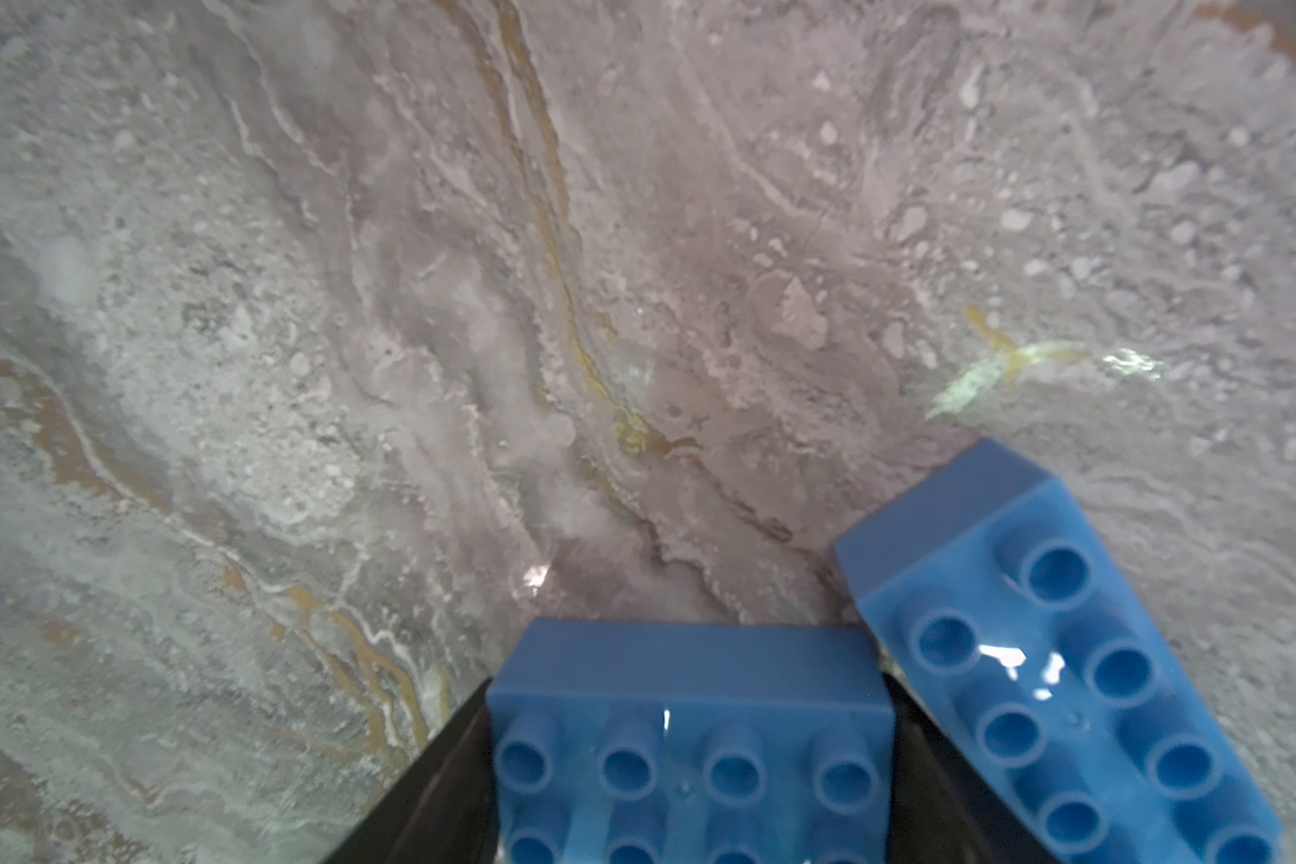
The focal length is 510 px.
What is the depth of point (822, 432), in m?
0.088
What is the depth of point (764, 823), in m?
0.082
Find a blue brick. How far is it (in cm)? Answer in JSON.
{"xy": [688, 720], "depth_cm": 8.0}
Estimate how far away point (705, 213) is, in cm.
8.3
